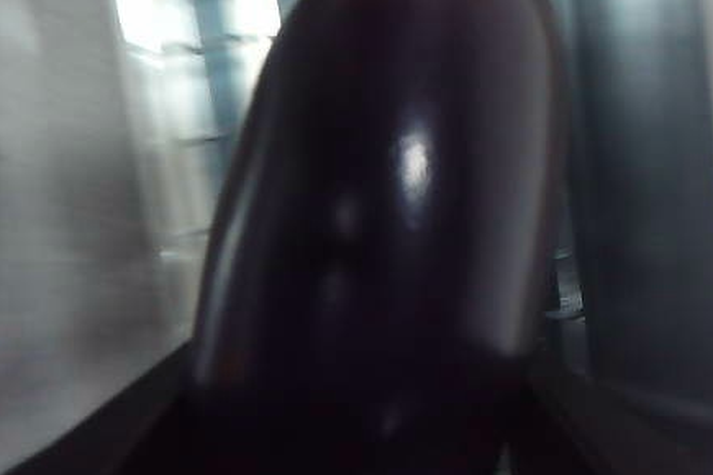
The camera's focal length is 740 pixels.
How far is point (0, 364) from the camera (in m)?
0.224
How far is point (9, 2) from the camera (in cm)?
22.4
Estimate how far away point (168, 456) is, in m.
0.094
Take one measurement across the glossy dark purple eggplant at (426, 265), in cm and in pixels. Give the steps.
True span ≈ 4.0 cm
Opposite edges: (214, 235), (541, 282)
Apparent span = sqrt((541 - 214)^2 + (282 - 235)^2) = 330 px
